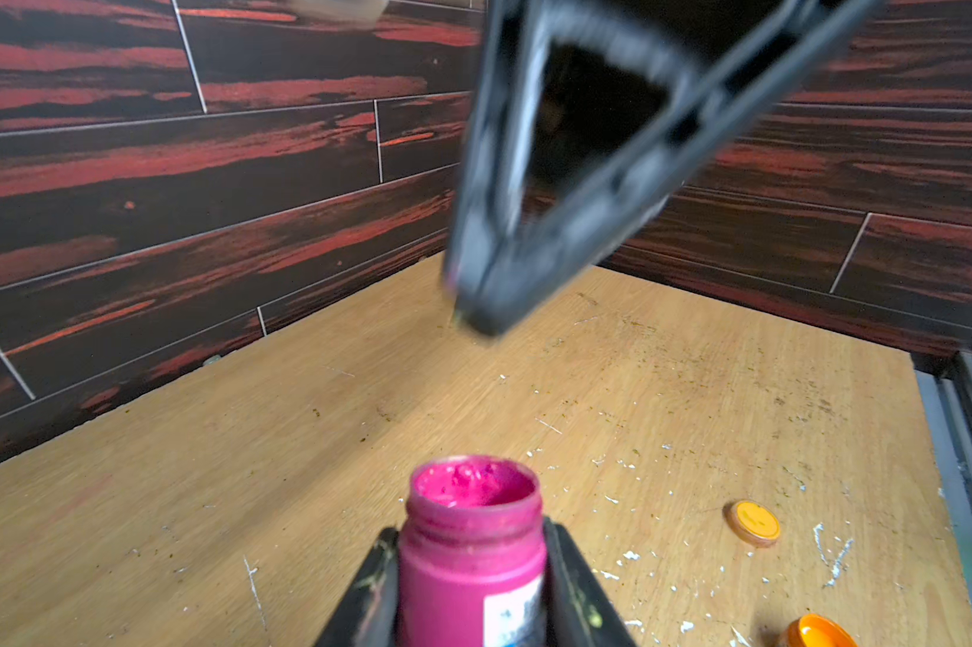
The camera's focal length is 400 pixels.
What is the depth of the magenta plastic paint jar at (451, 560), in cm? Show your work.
Real span ≈ 2.8 cm
Edge pixels: (399, 560), (545, 562)
Span in pixels = sqrt((545 - 399)^2 + (562 - 560)^2) = 146 px
Depth = focal length * real span / span in pixels = 400 * 2.8 / 146 = 7.7 cm
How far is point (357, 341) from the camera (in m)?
0.53
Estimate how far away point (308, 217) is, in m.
0.54
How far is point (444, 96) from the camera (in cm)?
66.1
